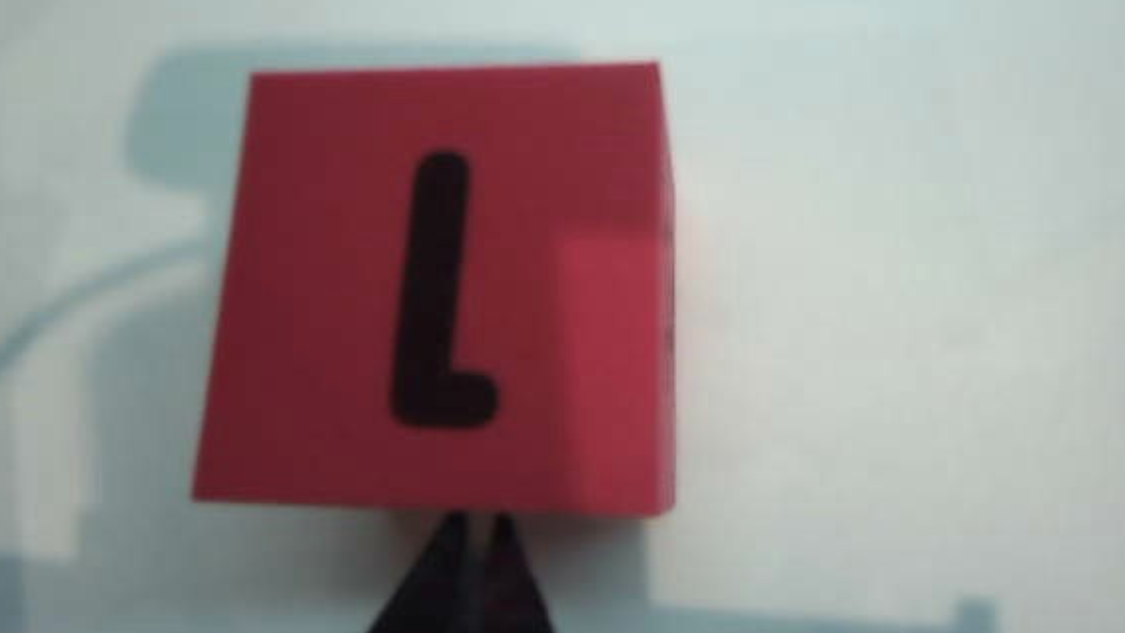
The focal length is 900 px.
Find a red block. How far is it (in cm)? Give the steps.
Location: (443, 334)
Edges: (224, 289), (671, 289)
Size in the image = 671 - 224 = 447 px
Physical size ≈ 4.6 cm
Depth = focal length * physical size / size in the image = 900 * 4.6 / 447 = 9.3 cm
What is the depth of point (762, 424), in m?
0.145
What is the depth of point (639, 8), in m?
0.153
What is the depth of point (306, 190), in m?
0.094
